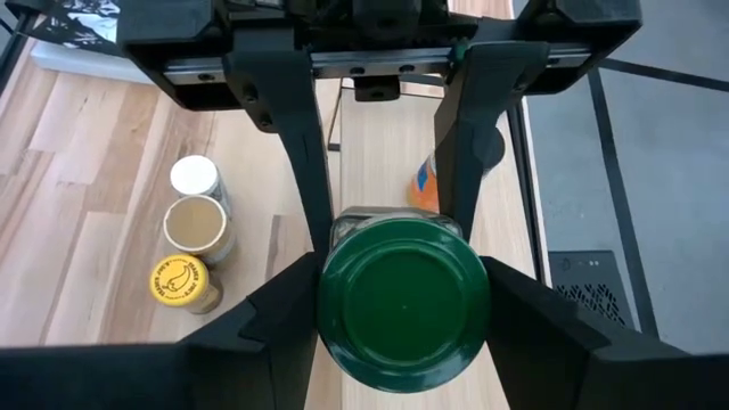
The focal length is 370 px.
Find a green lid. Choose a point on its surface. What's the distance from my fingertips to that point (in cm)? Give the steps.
Where the fingertips would meet: at (402, 272), depth ~ 10.9 cm
Green lid: at (403, 285), depth ~ 9.0 cm
Ahead = object depth - fingertip depth = 9.0 - 10.9 = -1.9 cm
Right of the fingertips ~ -0.2 cm
Down from the fingertips ~ 0.0 cm
Distance = sqrt(ahead**2 + right**2 + down**2) = sqrt((-1.9)**2 + (-0.2)**2 + 0.0**2) = 1.9 cm
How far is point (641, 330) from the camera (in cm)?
136.8
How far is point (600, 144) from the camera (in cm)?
165.8
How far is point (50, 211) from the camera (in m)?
0.441
